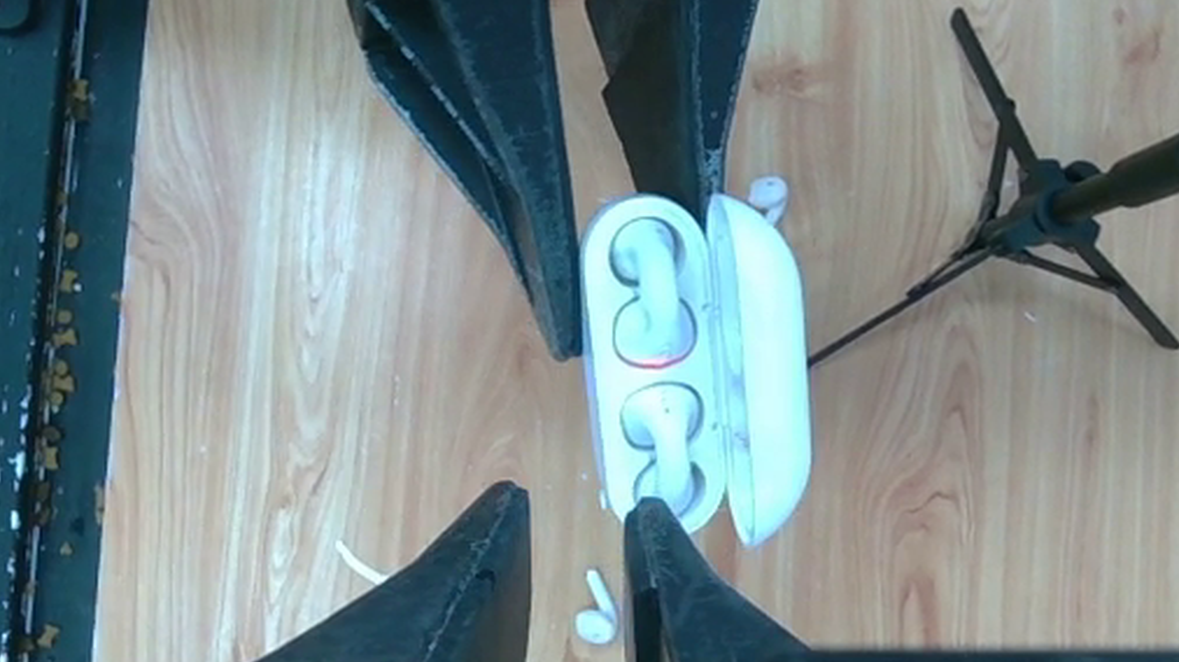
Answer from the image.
> In the real world, how wide is the white charging case?
Around 40 millimeters.
> What is the maximum extent of the white charging case?
Around 58 millimeters.
> What's the z-distance of the white charging case from the camera?
Around 179 millimeters.
